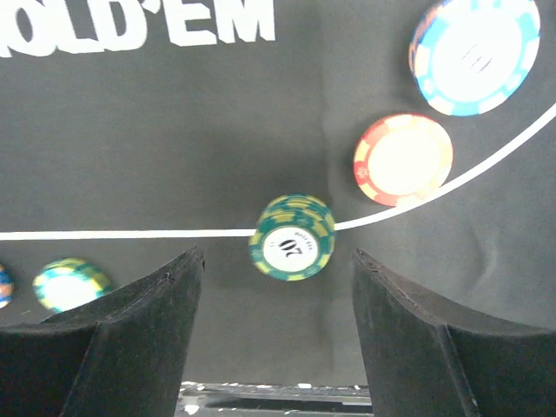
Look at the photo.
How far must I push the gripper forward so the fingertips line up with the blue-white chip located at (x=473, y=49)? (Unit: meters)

0.036 m.

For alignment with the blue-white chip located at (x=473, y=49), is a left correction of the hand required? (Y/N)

N.

